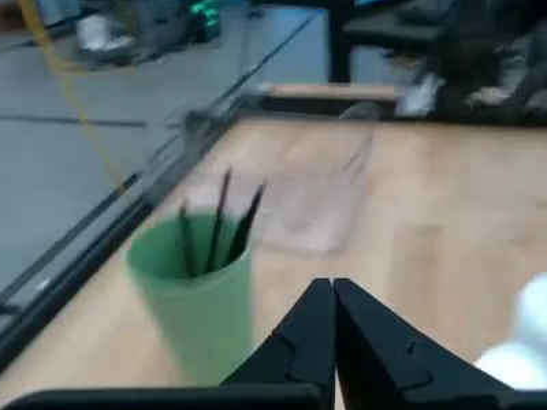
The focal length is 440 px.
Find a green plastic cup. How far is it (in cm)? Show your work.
Pixel: (194, 294)
Edges: (140, 291), (251, 294)
Span in the image = √((251 − 140)² + (294 − 291)²) = 111 px
True span ≈ 7.6 cm
Depth = focal length × true span / span in the image = 440 × 7.6 / 111 = 30.1 cm
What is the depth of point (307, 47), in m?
3.750
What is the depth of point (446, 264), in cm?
44.5
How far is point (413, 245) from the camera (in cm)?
47.3
